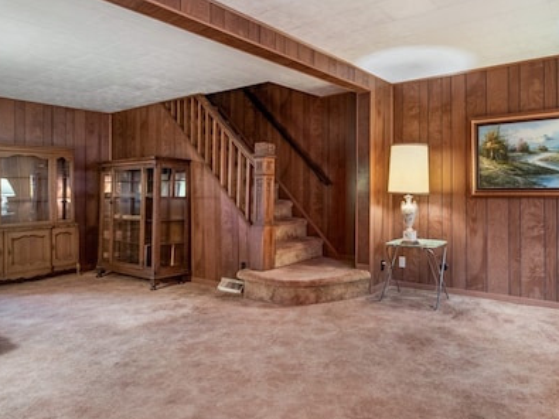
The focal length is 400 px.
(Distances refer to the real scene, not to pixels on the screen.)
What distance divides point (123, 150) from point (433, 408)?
5.71 metres

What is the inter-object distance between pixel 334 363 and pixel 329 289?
4.60ft

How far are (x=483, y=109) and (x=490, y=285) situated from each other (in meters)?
1.79

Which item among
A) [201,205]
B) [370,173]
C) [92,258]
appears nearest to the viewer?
[370,173]

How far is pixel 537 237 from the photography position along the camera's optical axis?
3487 mm

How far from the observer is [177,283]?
5222 mm

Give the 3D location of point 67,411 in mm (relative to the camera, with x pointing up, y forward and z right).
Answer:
(-1015, 2311, -1044)

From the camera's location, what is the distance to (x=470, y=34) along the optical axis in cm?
291

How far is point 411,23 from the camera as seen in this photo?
9.14ft

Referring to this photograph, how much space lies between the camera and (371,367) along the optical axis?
2522 millimetres

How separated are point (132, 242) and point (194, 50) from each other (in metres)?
2.80

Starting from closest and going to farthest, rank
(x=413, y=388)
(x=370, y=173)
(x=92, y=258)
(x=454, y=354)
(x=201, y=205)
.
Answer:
(x=413, y=388), (x=454, y=354), (x=370, y=173), (x=201, y=205), (x=92, y=258)

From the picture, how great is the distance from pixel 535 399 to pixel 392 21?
2585mm

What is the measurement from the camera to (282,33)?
3.13m

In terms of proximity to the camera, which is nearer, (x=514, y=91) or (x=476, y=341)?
(x=476, y=341)

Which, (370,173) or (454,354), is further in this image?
(370,173)

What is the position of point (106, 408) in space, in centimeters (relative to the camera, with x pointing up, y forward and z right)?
(-101, 230, -86)

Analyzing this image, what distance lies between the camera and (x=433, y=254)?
13.7 ft

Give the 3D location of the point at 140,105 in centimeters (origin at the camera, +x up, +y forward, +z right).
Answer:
(149, 602, -190)

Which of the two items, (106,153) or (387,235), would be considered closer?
(387,235)

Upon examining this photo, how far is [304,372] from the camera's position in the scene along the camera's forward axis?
2.52 meters

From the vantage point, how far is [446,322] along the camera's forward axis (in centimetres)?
325

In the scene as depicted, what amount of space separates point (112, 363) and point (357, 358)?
1589mm
